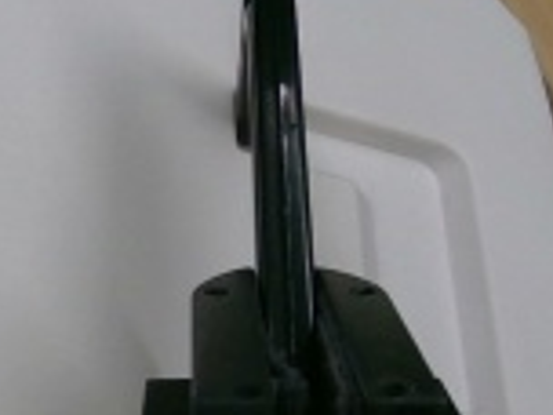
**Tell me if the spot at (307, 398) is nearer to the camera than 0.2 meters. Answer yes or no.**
Yes.

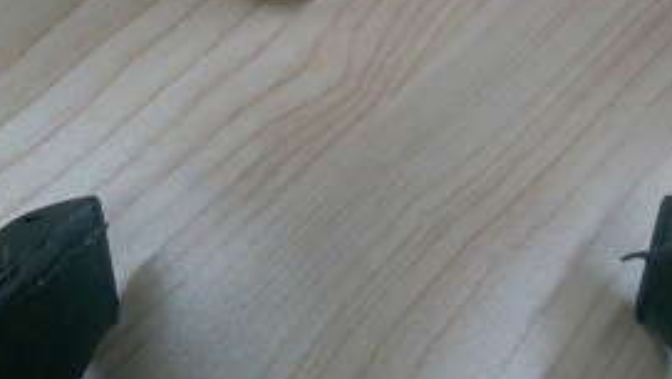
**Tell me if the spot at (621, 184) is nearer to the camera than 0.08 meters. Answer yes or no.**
No.

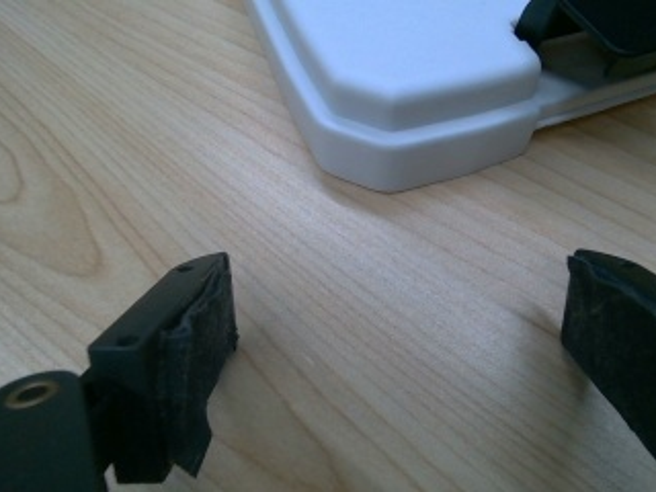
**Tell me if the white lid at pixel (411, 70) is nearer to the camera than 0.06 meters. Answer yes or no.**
No.

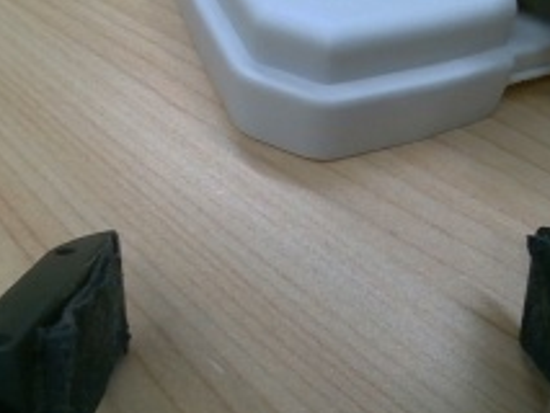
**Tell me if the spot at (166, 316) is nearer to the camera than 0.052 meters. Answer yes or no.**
No.

